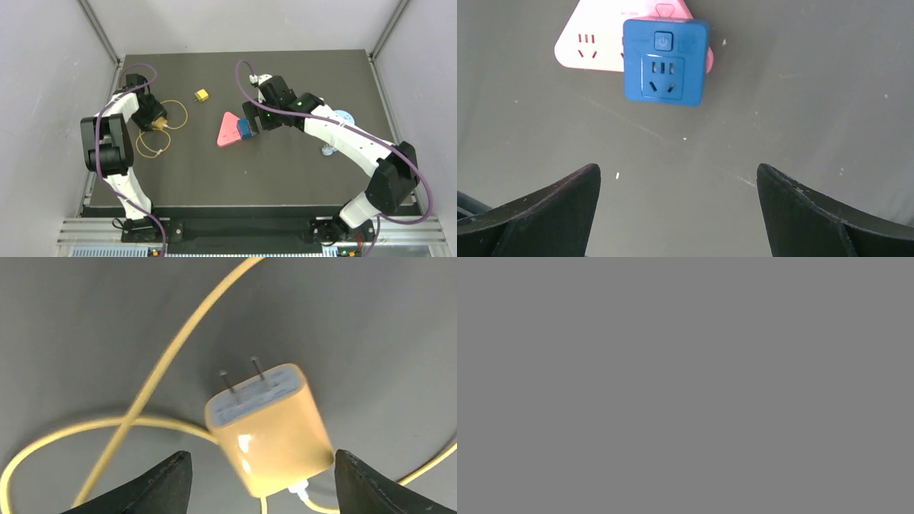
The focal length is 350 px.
[request] Sideways distance, fingertips to the yellow charger at pixel 269,436? (Unit: cm)
[reply] 0.3 to the right
[request] Find the depth of the yellow charger at pixel 269,436. (Unit: cm) Digits only.
[reply] 13.4
